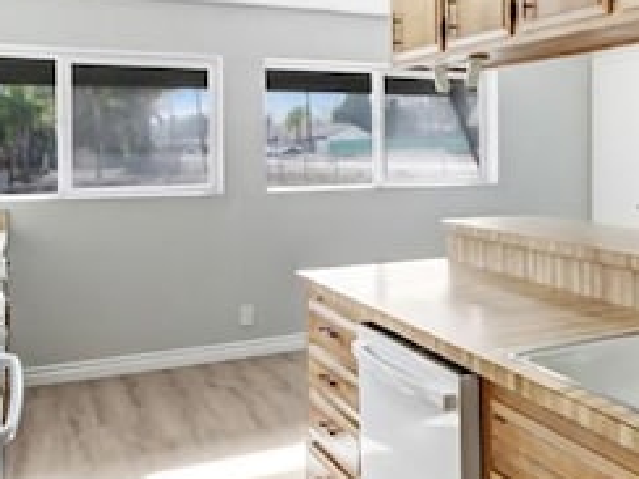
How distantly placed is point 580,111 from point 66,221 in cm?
384

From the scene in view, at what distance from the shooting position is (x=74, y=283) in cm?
491

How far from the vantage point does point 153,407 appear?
438 centimetres

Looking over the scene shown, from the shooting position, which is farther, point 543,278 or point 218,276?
point 218,276

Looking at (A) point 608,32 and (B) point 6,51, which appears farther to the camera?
(B) point 6,51

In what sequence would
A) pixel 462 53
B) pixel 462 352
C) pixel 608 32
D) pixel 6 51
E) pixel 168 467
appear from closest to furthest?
pixel 462 352, pixel 608 32, pixel 462 53, pixel 168 467, pixel 6 51

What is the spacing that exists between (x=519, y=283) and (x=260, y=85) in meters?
3.08

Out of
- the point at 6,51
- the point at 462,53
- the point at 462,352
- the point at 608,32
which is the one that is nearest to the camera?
the point at 462,352

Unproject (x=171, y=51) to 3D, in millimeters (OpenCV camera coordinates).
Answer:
(-893, -1192, 5003)

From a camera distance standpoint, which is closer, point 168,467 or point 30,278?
point 168,467

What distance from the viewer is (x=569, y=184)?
237 inches

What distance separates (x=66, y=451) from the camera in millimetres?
3822

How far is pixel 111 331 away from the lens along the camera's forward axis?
4985 mm

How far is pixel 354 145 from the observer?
556 centimetres

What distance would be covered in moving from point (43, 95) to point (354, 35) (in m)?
2.00

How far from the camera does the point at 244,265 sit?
206 inches

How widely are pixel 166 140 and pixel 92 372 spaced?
58.6 inches

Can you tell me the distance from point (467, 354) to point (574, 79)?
188 inches

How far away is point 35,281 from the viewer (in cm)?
484

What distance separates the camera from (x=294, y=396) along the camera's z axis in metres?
4.44

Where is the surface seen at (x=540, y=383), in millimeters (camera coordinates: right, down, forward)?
(433, 277, 1480)

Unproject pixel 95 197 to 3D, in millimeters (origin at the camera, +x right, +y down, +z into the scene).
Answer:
(-1307, -268, 4940)

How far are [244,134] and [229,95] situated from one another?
27 centimetres
